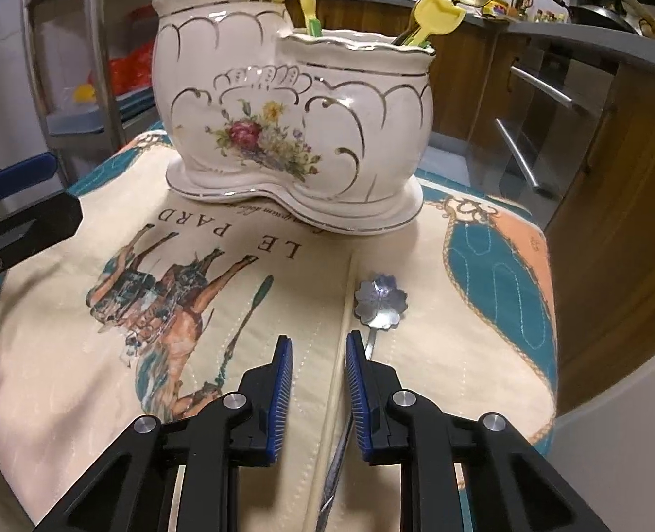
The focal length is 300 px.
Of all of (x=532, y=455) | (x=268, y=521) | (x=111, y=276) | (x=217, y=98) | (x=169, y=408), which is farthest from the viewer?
(x=111, y=276)

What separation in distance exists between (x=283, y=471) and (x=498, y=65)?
1.467m

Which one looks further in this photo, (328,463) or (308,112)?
(308,112)

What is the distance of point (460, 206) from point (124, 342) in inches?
9.65

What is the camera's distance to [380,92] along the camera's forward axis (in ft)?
0.368

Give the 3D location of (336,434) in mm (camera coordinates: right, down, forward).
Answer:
(4, 68, 108)

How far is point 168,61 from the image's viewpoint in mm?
113

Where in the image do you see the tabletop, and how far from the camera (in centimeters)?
(489,372), 12.8 centimeters

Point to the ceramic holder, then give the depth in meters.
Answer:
(290, 113), 0.126 meters

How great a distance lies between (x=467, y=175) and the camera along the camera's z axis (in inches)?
51.31

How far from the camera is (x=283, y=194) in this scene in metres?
0.177

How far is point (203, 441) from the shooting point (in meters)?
0.059

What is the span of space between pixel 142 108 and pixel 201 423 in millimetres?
654

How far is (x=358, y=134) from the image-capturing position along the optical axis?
12.2cm

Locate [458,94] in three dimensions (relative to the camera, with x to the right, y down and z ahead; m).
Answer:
(0.657, -0.853, 1.215)

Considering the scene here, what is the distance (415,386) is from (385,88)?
13.3 centimetres

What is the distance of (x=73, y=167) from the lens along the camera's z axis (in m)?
0.597

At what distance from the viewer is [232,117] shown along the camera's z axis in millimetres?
137
